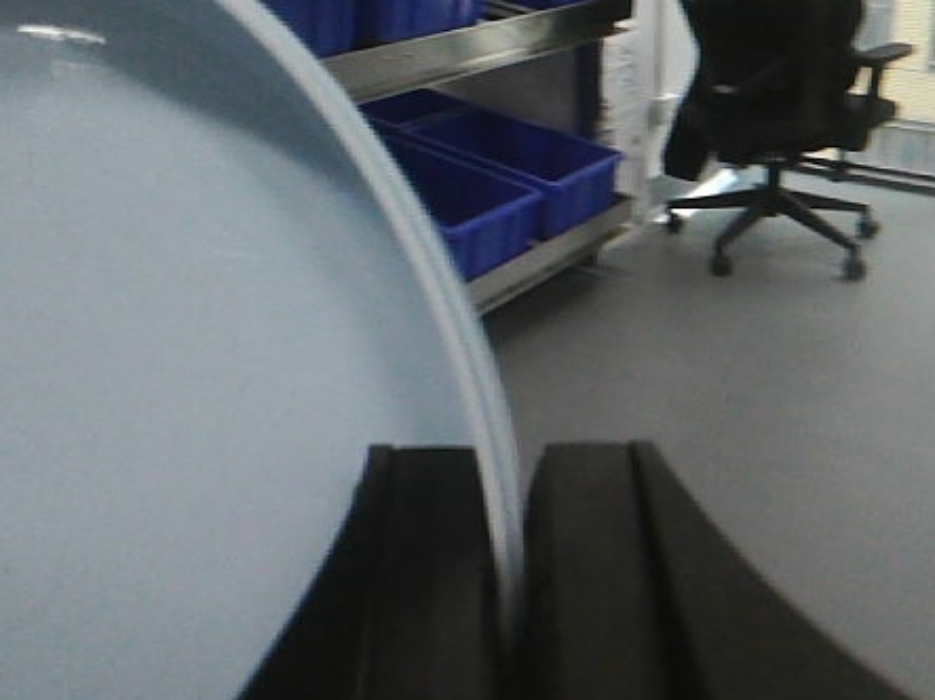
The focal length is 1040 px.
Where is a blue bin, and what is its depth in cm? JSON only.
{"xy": [570, 169], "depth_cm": 266.5}
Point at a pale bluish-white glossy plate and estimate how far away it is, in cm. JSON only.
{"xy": [142, 285], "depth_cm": 16.3}
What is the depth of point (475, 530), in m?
0.10
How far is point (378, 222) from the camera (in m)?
0.15
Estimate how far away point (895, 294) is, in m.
2.73
